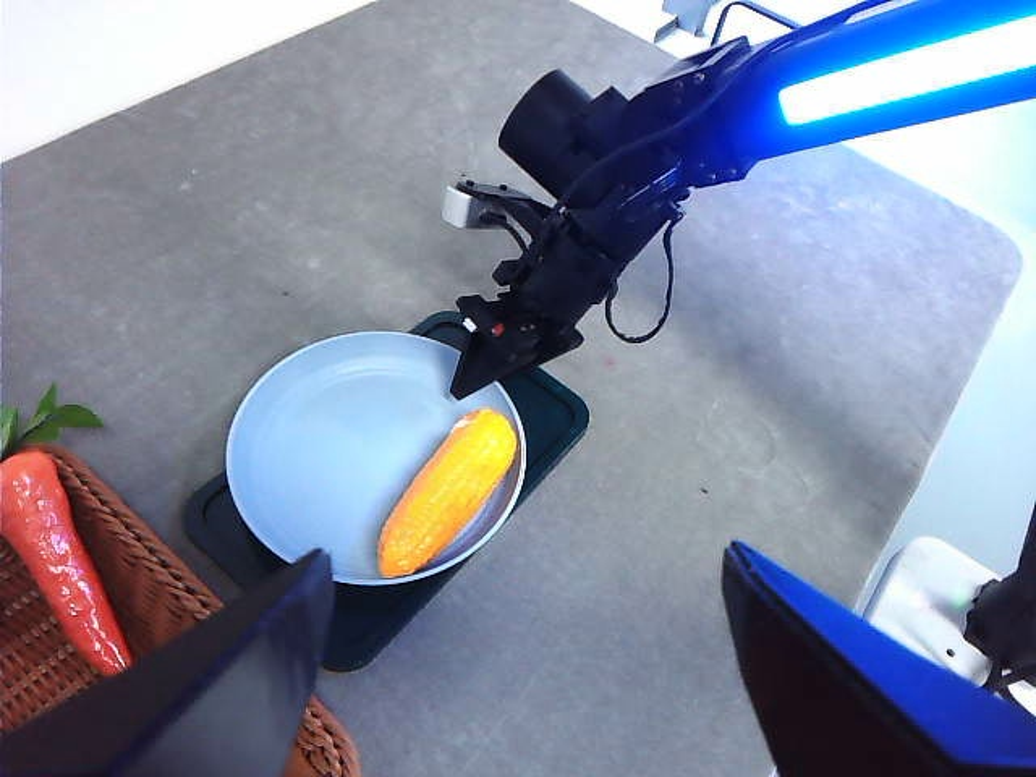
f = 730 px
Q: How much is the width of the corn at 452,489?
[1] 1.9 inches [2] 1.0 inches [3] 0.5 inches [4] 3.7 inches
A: [1] 1.9 inches
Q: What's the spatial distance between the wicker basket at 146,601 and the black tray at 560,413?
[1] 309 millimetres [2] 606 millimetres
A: [1] 309 millimetres
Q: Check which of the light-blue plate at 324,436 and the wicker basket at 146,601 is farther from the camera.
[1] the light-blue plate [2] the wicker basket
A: [1] the light-blue plate
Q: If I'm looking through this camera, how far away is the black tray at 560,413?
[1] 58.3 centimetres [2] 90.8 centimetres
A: [1] 58.3 centimetres
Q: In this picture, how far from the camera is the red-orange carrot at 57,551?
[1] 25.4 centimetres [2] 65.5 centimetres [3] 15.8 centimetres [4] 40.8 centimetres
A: [4] 40.8 centimetres
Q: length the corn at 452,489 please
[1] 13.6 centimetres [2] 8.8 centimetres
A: [1] 13.6 centimetres
